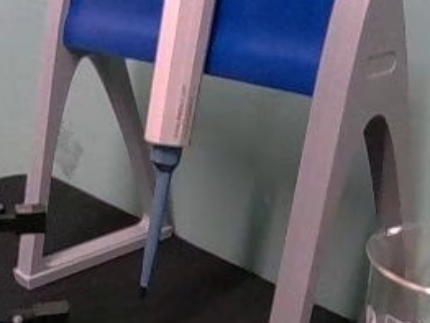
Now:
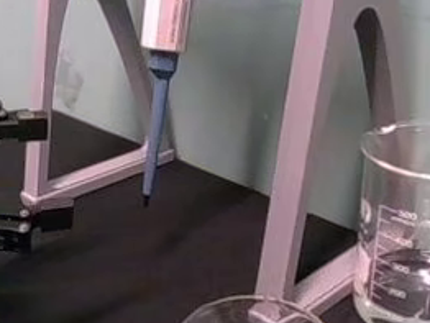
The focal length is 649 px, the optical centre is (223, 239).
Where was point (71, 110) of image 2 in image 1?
[69, 178]
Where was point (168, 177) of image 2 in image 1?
[167, 257]
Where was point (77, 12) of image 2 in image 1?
[80, 87]
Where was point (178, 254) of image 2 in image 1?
out of view
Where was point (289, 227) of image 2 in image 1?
out of view
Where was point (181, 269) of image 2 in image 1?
out of view
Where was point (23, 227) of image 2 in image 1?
out of view
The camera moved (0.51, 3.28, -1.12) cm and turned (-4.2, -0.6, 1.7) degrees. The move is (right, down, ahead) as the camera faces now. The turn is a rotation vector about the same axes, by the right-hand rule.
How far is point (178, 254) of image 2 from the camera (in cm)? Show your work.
In image 1: out of view, so can't triangulate
Depth ~ 50.9 cm
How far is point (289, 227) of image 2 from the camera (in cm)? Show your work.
In image 1: out of view, so can't triangulate
Depth ~ 38.2 cm
